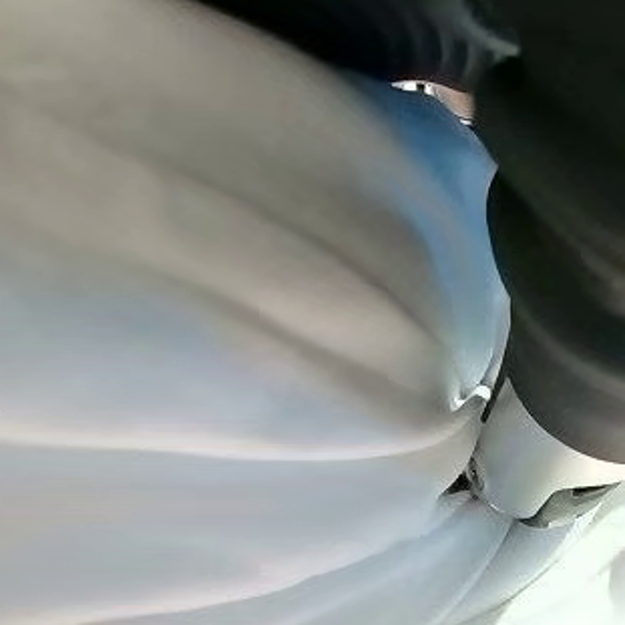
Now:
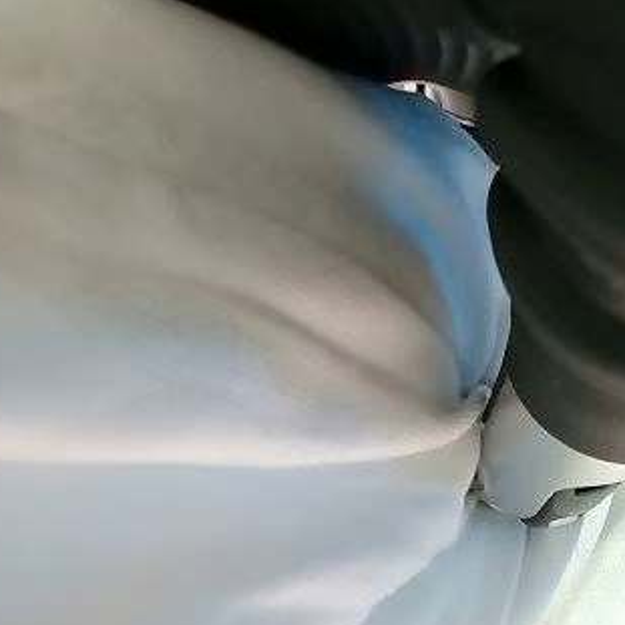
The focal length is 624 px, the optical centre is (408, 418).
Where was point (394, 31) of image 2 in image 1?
on the gripper
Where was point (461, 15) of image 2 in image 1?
on the gripper
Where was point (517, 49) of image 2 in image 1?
on the gripper
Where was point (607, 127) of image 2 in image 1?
on the gripper
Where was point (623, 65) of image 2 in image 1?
on the gripper
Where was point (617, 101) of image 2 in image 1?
on the gripper
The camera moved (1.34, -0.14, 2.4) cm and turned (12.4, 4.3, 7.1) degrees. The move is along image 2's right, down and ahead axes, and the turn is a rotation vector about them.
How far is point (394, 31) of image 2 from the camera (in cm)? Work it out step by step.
Match in image 1: it moves with the camera, so can't triangulate
Depth by eye: about 8.6 cm
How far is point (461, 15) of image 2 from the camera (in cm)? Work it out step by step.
Match in image 1: it moves with the camera, so can't triangulate
Depth by eye: about 7.1 cm
